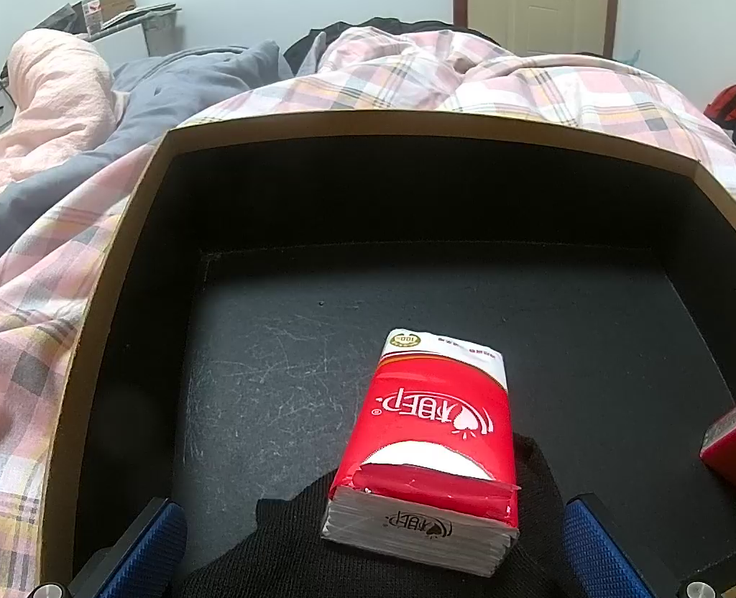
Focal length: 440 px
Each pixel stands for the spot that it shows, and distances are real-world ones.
The spot at <182, 376> lies at a distance from the spot at <150, 74> of about 61.0 cm.
The spot at <57, 553> lies at a distance from the spot at <387, 519> of about 8.4 cm.
The spot at <384, 47> lies at a distance from the spot at <312, 2> of about 151.7 cm.
The z-distance from the camera to the spot at <182, 376> is 18.8 cm.
The estimated depth of the spot at <387, 519> from the camera is 10.1 cm.
The spot at <150, 74> is at a depth of 57.4 cm.
The spot at <312, 2> is at a depth of 159.7 cm.
Between the spot at <57, 553> and the spot at <384, 47>, the one closer to the camera is the spot at <57, 553>.
